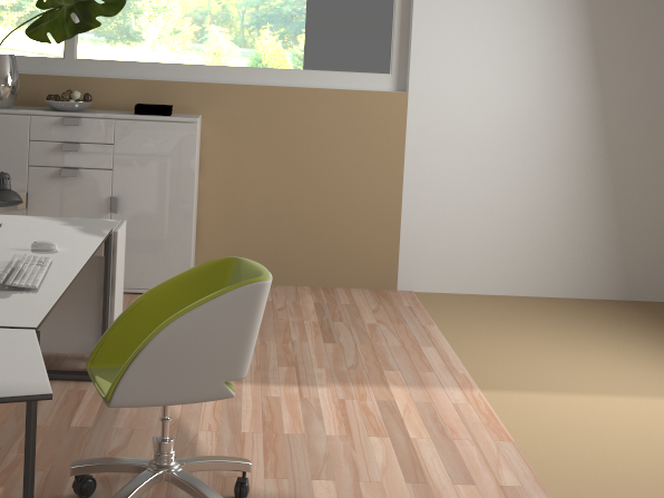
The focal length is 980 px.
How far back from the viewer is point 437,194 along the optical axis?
648 cm

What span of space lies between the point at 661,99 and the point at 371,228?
2.09m

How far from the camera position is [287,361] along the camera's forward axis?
500 centimetres

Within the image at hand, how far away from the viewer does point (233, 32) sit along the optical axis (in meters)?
6.26

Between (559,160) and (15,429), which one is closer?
(15,429)

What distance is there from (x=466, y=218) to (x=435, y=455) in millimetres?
2767

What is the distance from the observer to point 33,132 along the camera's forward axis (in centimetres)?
581

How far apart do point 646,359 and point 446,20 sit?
2.38 meters

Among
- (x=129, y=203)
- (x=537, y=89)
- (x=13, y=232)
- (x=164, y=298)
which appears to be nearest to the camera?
(x=164, y=298)

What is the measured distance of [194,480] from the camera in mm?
3269

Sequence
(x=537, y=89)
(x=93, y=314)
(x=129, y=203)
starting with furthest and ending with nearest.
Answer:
(x=537, y=89), (x=129, y=203), (x=93, y=314)

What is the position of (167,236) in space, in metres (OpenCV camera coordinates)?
(-1.00, -0.08, 6.01)

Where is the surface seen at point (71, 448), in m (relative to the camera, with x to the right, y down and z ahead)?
(-0.98, 0.74, 3.82)

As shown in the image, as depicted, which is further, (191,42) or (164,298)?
(191,42)

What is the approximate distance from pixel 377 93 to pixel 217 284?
3.12 m

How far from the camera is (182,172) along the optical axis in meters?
5.94

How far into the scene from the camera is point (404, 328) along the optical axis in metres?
5.72

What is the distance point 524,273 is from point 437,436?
8.73 ft

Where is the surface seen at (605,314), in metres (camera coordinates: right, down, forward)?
(1.70, 0.39, 6.33)

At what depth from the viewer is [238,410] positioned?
4312 mm

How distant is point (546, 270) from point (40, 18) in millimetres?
3658

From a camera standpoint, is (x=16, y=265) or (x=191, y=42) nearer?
(x=16, y=265)

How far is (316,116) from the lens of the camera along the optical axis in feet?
20.7
